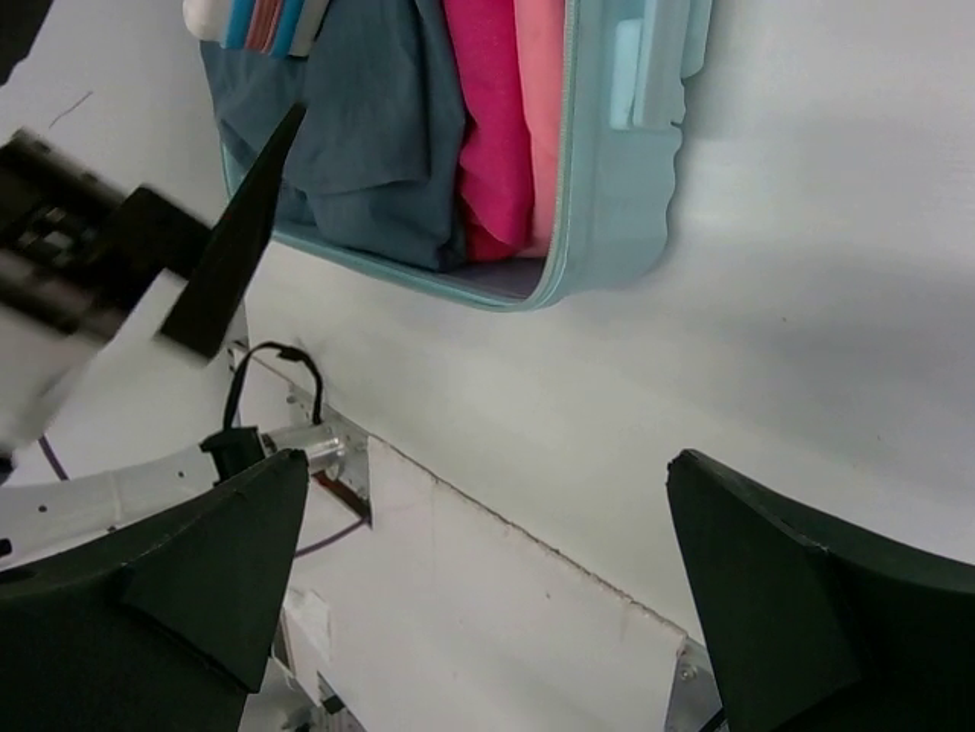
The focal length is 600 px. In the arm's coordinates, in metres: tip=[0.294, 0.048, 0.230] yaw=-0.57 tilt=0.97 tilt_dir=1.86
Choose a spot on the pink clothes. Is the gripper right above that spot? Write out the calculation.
Pink clothes: pixel (495, 122)
Going straight down, the gripper lands at: (839, 324)
Error right in the picture ≈ -0.146 m
Error up in the picture ≈ 0.100 m
Picture right, in the arm's axes = (cos(yaw), sin(yaw)) = (cos(-0.57), sin(-0.57)) = (0.842, -0.540)
Picture up, in the arm's axes = (-sin(yaw), cos(yaw)) = (0.540, 0.842)
Move = error right * picture right + error up * picture up = -0.146 * (0.842, -0.540) + 0.100 * (0.540, 0.842) = (-0.069, 0.163) m
New position = tip + move = (0.294, 0.048) + (-0.069, 0.163) = (0.225, 0.211) m
Length of the move = sqrt((-0.069)^2 + 0.163^2) = 0.177 m
Lined up (within 0.02 m)? 0.177 >= 0.02, so no
